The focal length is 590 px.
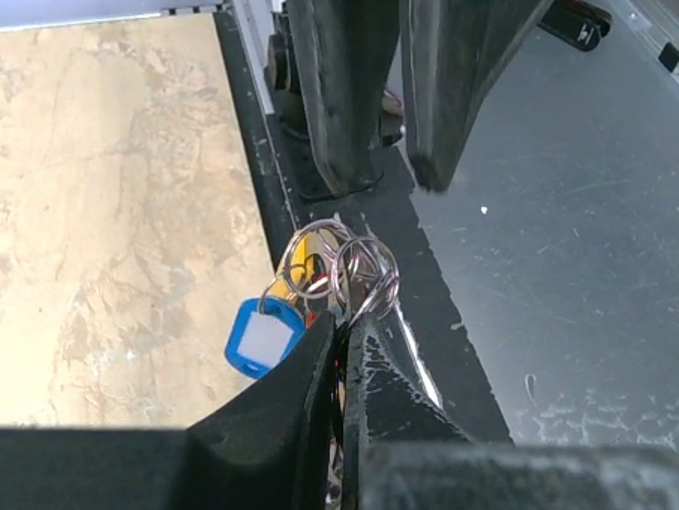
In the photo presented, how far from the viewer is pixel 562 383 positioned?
0.463 meters

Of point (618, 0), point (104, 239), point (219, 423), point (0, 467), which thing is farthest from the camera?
point (618, 0)

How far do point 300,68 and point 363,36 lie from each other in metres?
0.019

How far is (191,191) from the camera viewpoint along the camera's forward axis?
22.32 inches

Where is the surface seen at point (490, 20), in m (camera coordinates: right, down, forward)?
(0.033, -0.052, 0.124)

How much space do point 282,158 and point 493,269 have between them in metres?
0.237

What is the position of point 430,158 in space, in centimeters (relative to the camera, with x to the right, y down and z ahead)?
(1.7, -1.8, 11.0)

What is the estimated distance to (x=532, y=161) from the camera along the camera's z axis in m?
0.599

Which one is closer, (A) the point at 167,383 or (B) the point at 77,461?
(B) the point at 77,461

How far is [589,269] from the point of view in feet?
1.723

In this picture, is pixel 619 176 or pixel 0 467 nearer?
pixel 0 467

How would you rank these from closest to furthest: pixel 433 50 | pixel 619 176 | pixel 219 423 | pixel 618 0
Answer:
pixel 219 423
pixel 433 50
pixel 619 176
pixel 618 0

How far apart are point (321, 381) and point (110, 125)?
582mm

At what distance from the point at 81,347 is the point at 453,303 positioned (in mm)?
303

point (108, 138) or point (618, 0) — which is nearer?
point (108, 138)

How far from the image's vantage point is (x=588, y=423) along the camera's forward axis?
0.445 metres

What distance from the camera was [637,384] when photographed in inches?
18.27

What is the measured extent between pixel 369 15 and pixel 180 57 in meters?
0.604

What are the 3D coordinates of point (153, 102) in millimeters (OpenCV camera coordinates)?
(-199, -164, 633)

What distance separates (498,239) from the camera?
0.540 m

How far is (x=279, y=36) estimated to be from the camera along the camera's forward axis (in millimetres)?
519

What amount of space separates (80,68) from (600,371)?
2.027 feet

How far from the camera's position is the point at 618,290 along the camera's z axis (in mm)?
514
